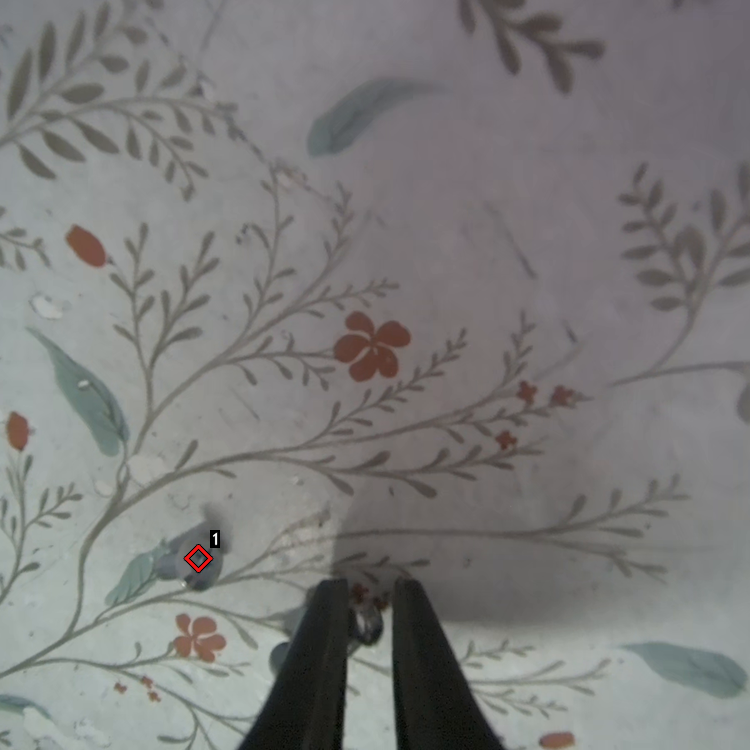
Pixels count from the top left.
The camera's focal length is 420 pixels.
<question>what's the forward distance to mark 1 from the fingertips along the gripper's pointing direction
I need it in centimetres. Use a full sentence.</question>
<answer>The forward offset of mark 1 from the gripper's fingertips along the gripper's pointing direction is 0.8 centimeters.</answer>
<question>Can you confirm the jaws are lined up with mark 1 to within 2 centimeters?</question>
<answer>no</answer>
